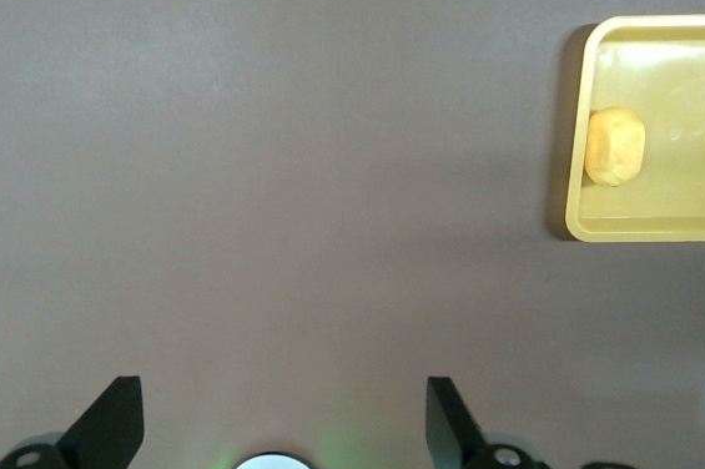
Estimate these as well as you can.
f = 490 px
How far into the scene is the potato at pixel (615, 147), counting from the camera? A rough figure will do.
About 56 centimetres from the camera.
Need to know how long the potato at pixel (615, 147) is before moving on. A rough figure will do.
It measures roughly 9 centimetres.
